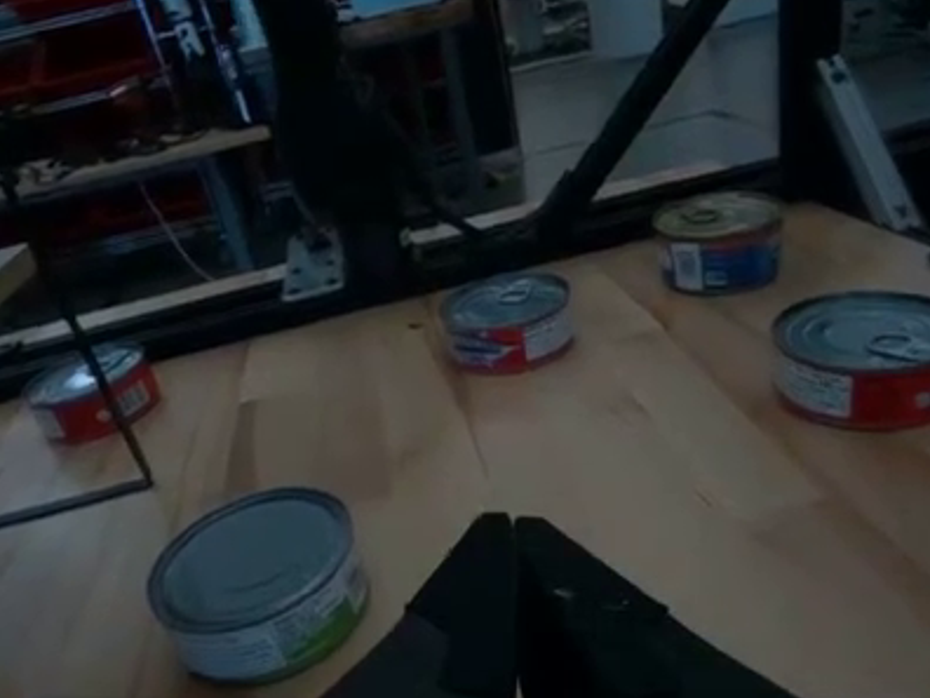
**Question:** Check which of the red-labelled tin at 870,346 and the small blue-and-red-labelled tin at 719,229 is farther from the camera. Tell me briefly.
**Answer:** Probably the small blue-and-red-labelled tin.

**Question:** Hey, how wide's the small blue-and-red-labelled tin at 719,229? Roughly is fine. Tell me briefly.
**Answer:** Probably around 73 mm.

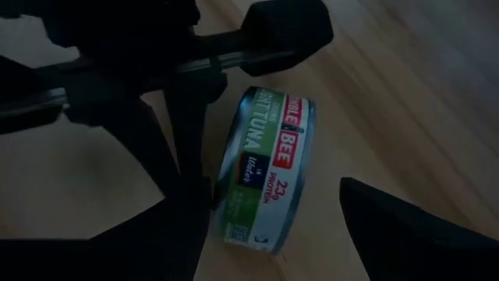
**Question:** Hey, how wide's the green-labelled tuna tin? Roughly is fine. Tell me briefly.
**Answer:** Probably around 36 mm.

